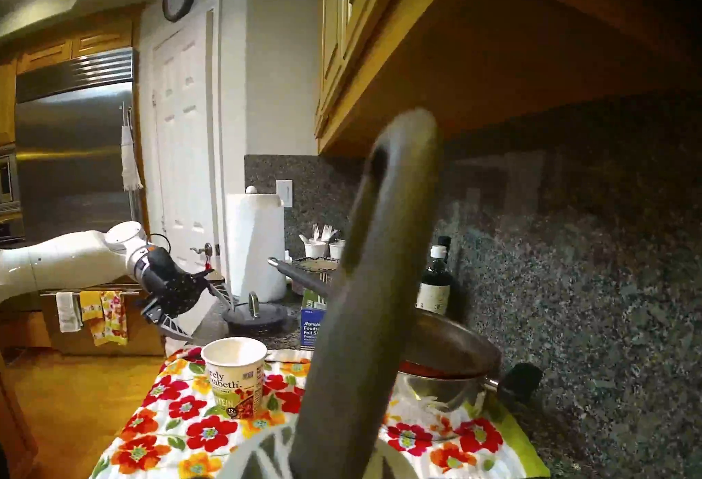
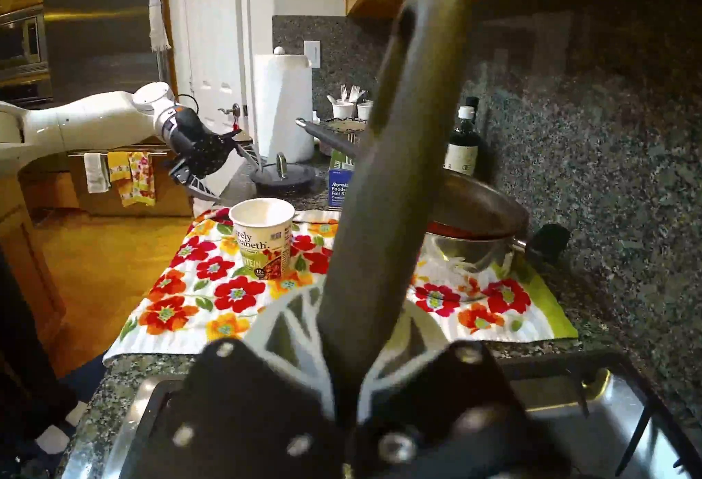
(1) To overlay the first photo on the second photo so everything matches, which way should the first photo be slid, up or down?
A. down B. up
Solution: B
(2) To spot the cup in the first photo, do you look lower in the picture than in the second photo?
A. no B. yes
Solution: B
